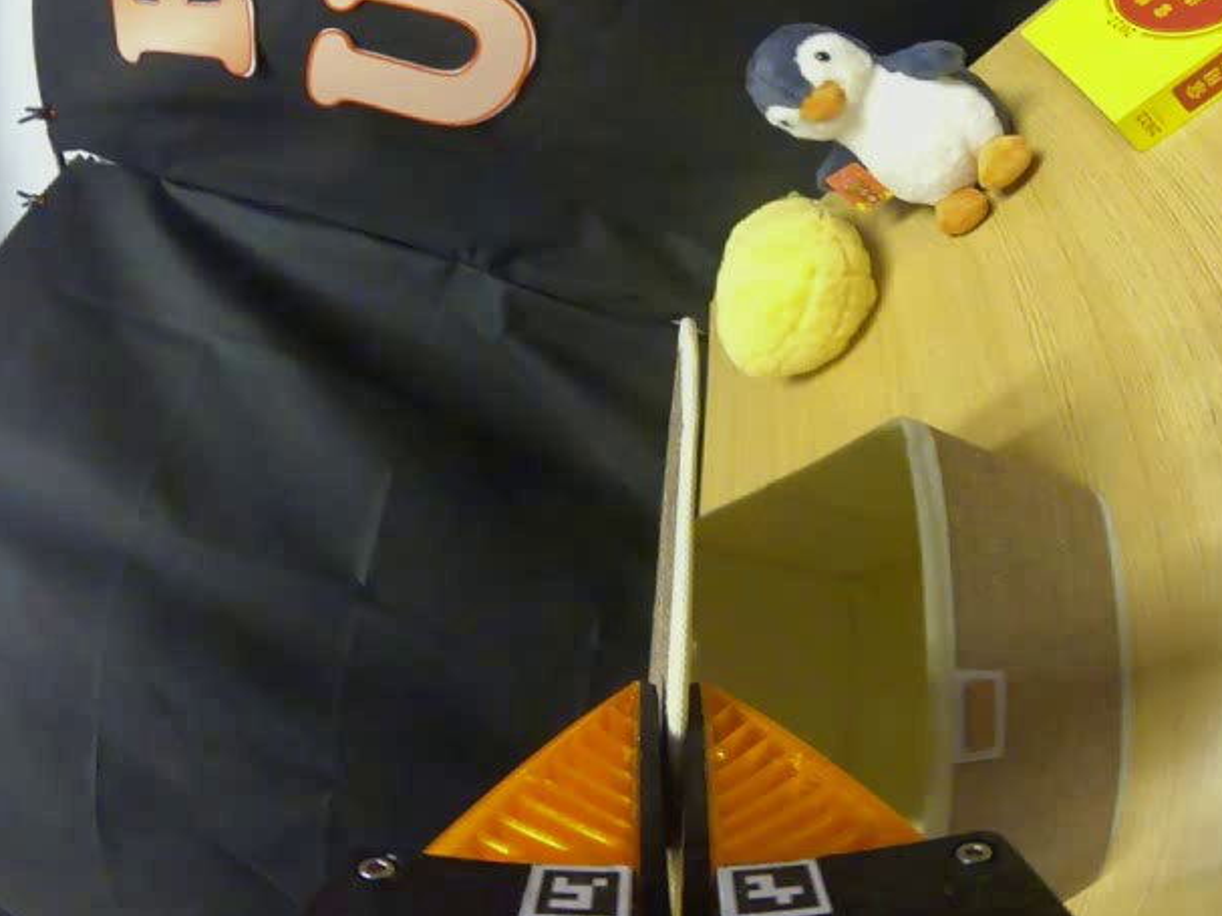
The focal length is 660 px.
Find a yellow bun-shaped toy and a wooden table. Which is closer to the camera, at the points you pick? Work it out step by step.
Yellow bun-shaped toy: pixel (794, 286), depth ≈ 51.8 cm
Wooden table: pixel (1164, 294), depth ≈ 30.1 cm
Comparison: 30.1 < 51.8
Answer: wooden table
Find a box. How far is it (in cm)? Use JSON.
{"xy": [1031, 615], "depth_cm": 22.5}
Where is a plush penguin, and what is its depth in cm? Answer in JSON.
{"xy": [900, 121], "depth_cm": 42.3}
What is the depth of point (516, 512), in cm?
96.2
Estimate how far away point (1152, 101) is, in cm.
28.2
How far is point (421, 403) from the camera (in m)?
0.972
